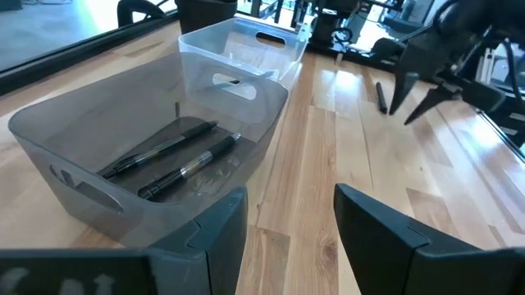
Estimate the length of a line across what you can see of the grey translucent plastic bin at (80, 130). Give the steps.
Actual size ~ 20.8 cm
Opposite edges: (57, 197), (245, 71)
Apparent size = sqrt((245 - 57)**2 + (197 - 71)**2) = 226 px
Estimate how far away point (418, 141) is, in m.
0.42
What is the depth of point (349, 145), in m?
0.37
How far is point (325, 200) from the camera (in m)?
0.28
